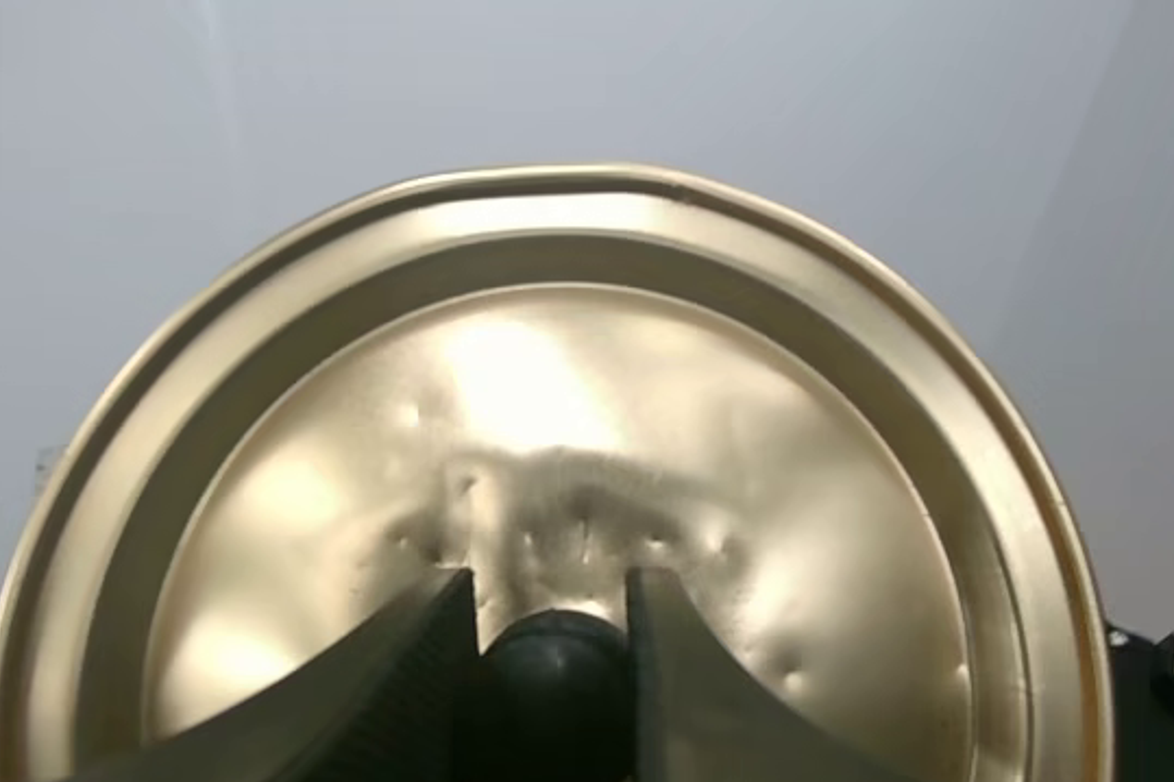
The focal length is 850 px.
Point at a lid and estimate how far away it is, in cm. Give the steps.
Pixel: (547, 380)
Edge pixels: (65, 455), (1085, 563)
Size in the image = sqrt((1085 - 65)^2 + (563 - 455)^2) = 1026 px
True size ≈ 16.3 cm
Depth = focal length * true size / size in the image = 850 * 16.3 / 1026 = 13.5 cm
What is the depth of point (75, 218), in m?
0.376
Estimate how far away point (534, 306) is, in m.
0.151
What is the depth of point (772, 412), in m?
0.146
